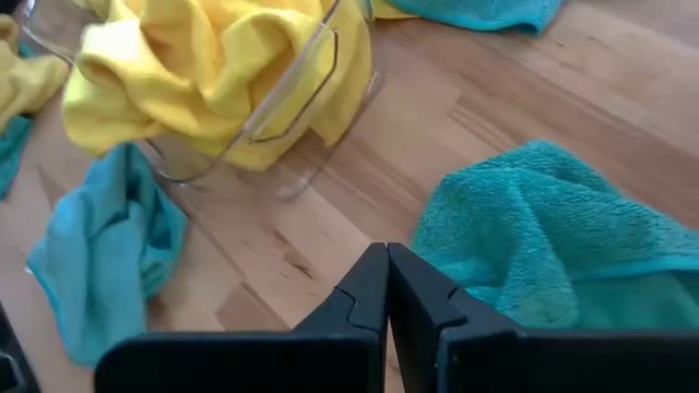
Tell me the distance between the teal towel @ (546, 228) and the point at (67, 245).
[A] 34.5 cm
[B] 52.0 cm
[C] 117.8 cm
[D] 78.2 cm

A

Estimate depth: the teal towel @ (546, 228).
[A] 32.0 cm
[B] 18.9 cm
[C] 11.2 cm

B

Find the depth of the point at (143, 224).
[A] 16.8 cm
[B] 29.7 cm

B

